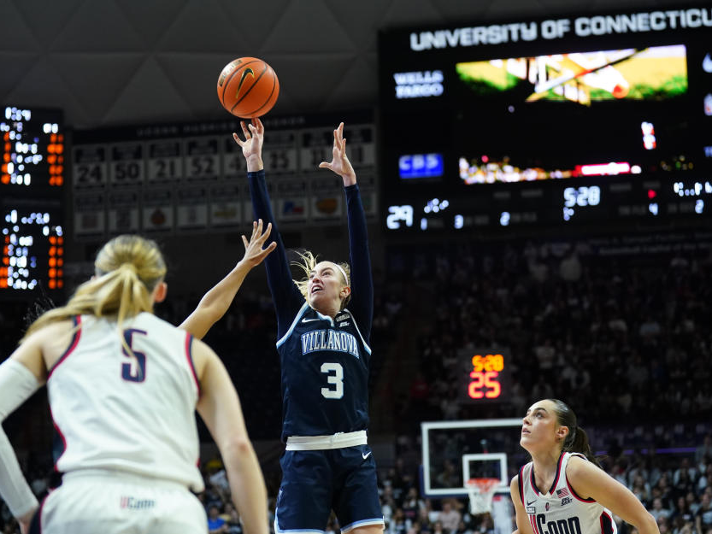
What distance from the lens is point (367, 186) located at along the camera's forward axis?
1714 cm

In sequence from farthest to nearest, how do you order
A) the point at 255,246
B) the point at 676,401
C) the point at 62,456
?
the point at 676,401
the point at 255,246
the point at 62,456

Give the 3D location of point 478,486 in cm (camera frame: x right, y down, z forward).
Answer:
(155, 279, 1315)

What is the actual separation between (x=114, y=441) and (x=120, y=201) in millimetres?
16322

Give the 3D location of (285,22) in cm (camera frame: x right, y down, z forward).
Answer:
(-127, -443, 1874)

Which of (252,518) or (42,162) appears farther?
(42,162)

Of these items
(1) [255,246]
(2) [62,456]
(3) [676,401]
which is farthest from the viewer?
(3) [676,401]

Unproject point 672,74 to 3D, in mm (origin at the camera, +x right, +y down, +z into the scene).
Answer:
(4374, -2660, 14359)

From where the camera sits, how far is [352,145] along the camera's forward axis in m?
17.4

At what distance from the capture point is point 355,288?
5.36 m

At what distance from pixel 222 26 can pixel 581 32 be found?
687cm

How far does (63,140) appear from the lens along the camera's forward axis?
17.6m

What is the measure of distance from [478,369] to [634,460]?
10.6ft

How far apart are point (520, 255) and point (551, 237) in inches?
28.6

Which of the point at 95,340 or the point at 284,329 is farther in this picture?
the point at 284,329

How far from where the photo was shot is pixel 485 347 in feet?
60.7

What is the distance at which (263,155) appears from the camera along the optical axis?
17.5 m

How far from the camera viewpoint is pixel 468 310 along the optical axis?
19660mm

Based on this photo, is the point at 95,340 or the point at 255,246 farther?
the point at 255,246

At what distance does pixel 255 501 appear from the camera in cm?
280

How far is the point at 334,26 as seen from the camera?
18.7 m

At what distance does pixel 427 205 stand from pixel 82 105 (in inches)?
331

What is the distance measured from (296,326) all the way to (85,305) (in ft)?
7.80
